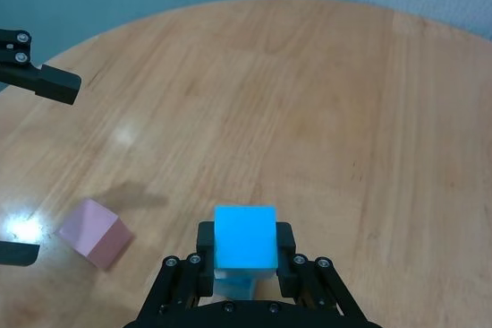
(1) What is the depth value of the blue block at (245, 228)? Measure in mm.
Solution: about 154 mm
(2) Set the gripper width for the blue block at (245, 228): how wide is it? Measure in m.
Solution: about 0.026 m
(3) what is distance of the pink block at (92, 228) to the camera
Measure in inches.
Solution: about 8.6 in
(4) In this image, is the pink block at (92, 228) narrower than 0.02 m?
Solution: no
